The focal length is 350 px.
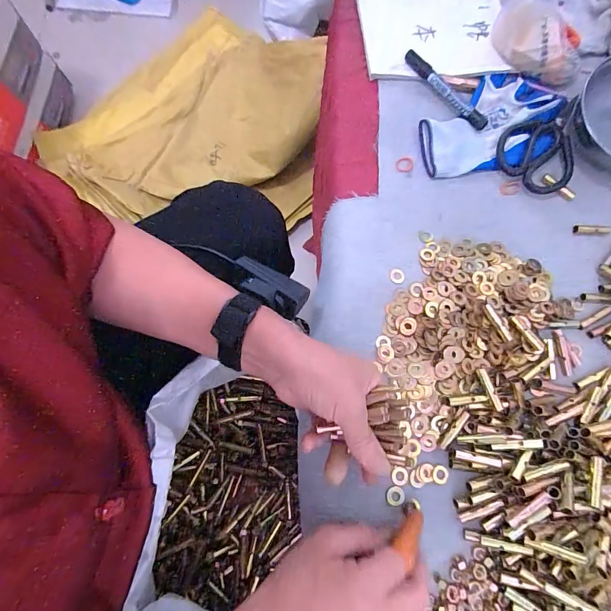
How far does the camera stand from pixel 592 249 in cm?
38.4

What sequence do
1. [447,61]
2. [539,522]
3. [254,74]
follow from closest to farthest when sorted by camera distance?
1. [539,522]
2. [447,61]
3. [254,74]

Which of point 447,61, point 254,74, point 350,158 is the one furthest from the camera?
point 254,74

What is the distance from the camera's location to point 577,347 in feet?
1.18

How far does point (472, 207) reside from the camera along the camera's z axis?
398 millimetres

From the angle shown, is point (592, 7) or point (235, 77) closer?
point (592, 7)

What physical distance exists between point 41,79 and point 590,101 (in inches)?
37.87

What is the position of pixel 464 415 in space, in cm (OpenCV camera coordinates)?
(15.7, 10.8, 33.5)

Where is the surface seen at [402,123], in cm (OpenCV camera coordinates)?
(11.7, -21.6, 41.5)

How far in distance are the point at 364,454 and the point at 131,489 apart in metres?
0.22

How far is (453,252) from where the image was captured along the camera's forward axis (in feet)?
1.26

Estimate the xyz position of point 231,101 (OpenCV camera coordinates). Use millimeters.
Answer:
(-159, -452, 806)

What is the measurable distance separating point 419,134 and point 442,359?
0.26 metres

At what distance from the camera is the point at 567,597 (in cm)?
26.3

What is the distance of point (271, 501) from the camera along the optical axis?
0.45 meters

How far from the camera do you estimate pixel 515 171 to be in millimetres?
405

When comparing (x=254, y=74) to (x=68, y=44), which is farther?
(x=68, y=44)

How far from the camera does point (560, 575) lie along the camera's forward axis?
10.54 inches

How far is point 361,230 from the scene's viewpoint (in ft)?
1.28

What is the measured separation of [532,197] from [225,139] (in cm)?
62.9

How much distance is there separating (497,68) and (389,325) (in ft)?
1.18

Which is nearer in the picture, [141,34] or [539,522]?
[539,522]

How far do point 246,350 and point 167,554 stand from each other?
312 mm
